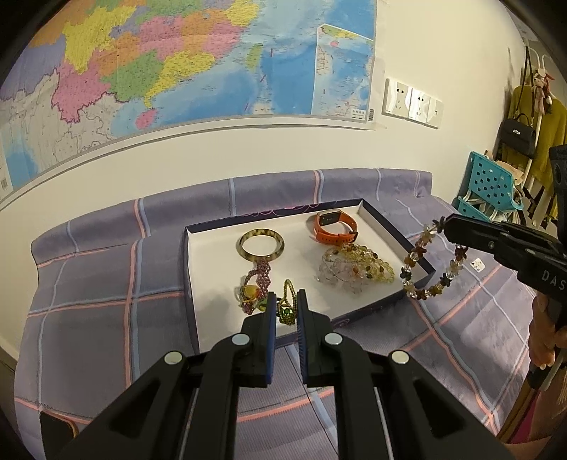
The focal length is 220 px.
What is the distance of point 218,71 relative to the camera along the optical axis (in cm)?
24.0

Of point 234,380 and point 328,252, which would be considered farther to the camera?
point 328,252

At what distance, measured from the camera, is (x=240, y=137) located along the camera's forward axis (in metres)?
0.329

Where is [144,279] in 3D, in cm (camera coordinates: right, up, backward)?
(-18.4, -4.6, -24.0)

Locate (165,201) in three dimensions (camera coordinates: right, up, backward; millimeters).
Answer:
(-202, 74, -326)

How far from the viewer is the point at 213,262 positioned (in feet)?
0.898

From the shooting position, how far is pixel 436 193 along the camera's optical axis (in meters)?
0.644

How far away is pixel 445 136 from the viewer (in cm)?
48.2

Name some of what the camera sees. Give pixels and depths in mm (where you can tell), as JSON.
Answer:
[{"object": "mottled amber bangle", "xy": [260, 244]}, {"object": "flower-bead bracelet", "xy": [430, 263]}, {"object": "orange fitness band", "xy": [335, 226]}, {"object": "shallow white-lined box", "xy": [198, 283], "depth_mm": 246}]

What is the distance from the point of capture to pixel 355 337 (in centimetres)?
20.5

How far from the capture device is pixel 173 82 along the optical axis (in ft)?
0.736

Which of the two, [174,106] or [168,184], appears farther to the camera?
[168,184]

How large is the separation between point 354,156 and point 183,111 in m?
0.353

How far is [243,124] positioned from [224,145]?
0.047m

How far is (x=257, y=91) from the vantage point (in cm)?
28.4

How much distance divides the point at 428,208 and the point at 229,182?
439 mm

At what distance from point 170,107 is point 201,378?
349 millimetres

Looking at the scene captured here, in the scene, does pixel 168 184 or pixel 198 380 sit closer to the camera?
pixel 198 380
